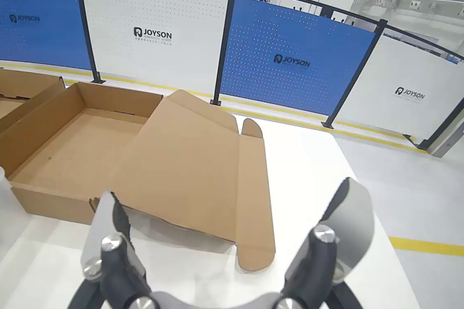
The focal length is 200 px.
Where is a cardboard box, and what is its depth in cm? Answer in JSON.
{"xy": [175, 158], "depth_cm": 34.2}
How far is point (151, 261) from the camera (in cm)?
26.8
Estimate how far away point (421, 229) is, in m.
1.464
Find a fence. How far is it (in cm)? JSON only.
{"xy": [159, 31], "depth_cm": 198.0}
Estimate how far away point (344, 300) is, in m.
0.074
